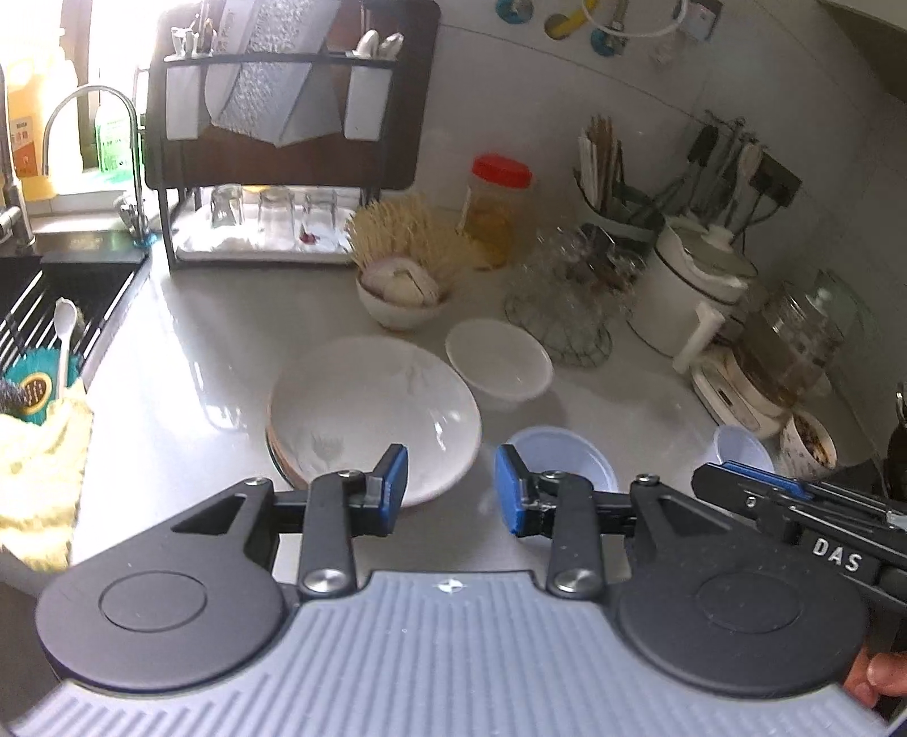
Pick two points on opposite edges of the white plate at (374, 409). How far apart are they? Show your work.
Actual size ≈ 18.3 cm
Edge pixels: (269, 398), (481, 436)
Size in the image = √((481 - 269)² + (436 - 398)²) = 215 px
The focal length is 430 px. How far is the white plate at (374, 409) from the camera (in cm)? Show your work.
Distance = focal length × actual size / size in the image = 430 × 18.3 / 215 = 36.6 cm
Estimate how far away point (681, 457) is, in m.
0.47
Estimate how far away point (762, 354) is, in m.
0.51
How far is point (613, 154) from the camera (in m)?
0.58
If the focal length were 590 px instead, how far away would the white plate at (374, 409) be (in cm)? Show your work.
Distance = focal length × actual size / size in the image = 590 × 18.3 / 215 = 50.2 cm
